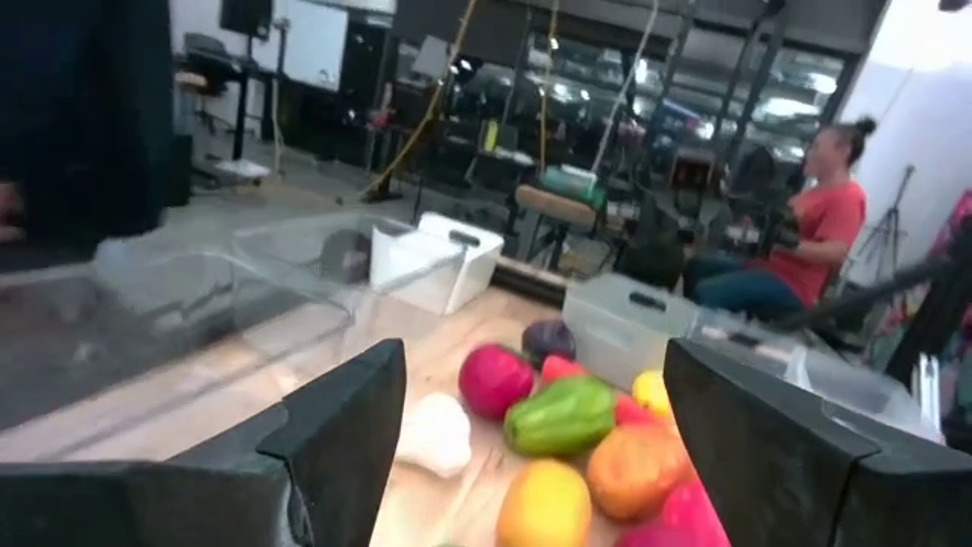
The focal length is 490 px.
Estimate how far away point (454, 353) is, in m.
0.550
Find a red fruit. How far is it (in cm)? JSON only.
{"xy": [494, 373], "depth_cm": 42.7}
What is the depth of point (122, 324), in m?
0.376
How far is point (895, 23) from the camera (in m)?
3.276
